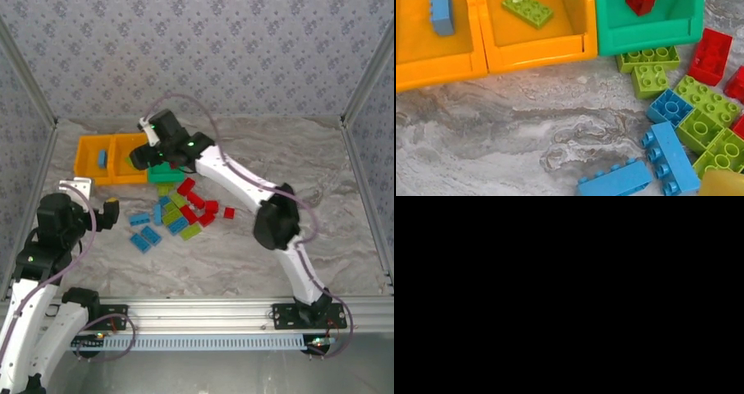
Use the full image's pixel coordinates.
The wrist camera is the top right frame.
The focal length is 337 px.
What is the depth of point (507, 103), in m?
0.372
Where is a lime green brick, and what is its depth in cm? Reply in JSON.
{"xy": [528, 8], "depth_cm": 43.0}
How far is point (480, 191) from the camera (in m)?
0.319
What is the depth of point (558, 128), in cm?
35.3
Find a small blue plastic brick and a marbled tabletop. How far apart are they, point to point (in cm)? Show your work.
Small blue plastic brick: pixel (442, 10), depth ≈ 40.5 cm
Marbled tabletop: pixel (462, 149), depth ≈ 34.3 cm
Difference across the image ≈ 15.6 cm
Depth difference = 40.5 − 34.3 = 6.2 cm
Total distance = √(difference across the image² + depth difference²) = √(15.6² + 6.2²) = 16.8 cm
